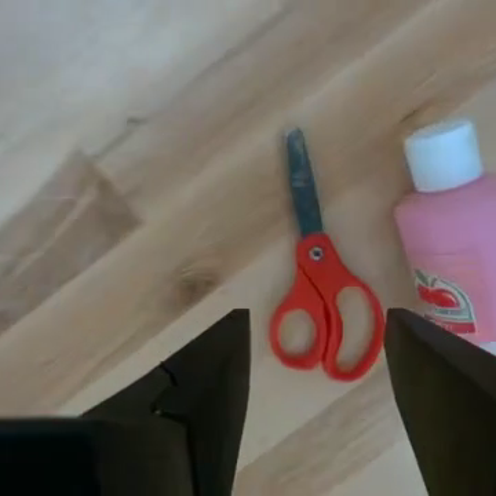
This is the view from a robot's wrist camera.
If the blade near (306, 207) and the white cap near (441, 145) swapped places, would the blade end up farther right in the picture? yes
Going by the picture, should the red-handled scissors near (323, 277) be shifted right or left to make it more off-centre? right
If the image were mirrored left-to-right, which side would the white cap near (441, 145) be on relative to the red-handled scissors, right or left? left
